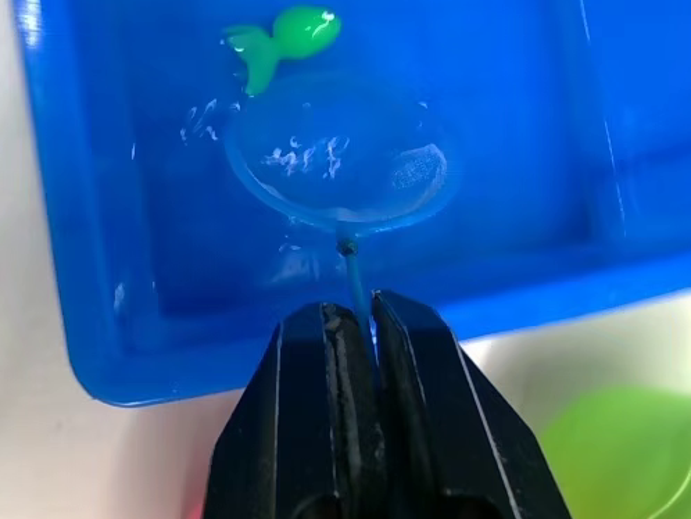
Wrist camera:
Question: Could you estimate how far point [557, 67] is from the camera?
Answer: roughly 8.8 in

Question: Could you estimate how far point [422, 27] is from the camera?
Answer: roughly 8.1 in

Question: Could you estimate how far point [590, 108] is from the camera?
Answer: roughly 8.7 in

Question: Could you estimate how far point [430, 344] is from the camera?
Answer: roughly 2.8 in

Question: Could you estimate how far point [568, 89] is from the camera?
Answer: roughly 8.8 in

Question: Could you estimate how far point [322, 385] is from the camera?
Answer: roughly 2.6 in

